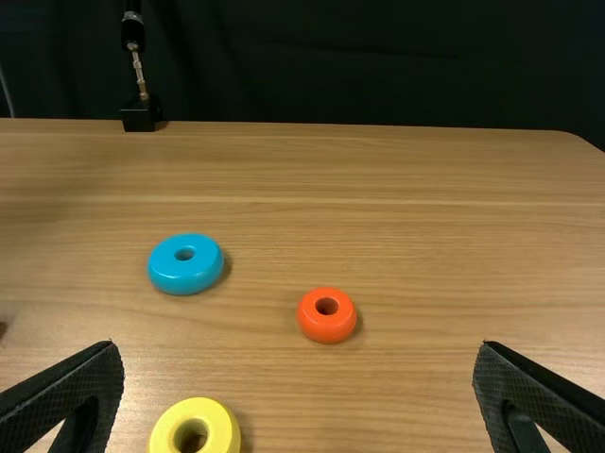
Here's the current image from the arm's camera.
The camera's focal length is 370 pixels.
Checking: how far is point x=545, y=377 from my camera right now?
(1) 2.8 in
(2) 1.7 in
1
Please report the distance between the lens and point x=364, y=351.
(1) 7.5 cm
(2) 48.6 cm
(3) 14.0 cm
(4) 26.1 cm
4
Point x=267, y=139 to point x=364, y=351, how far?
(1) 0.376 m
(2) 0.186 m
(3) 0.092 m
1
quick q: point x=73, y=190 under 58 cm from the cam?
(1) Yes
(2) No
1
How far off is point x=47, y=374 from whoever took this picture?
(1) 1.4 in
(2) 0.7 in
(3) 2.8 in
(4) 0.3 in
3
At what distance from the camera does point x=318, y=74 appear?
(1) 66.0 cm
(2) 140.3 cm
1
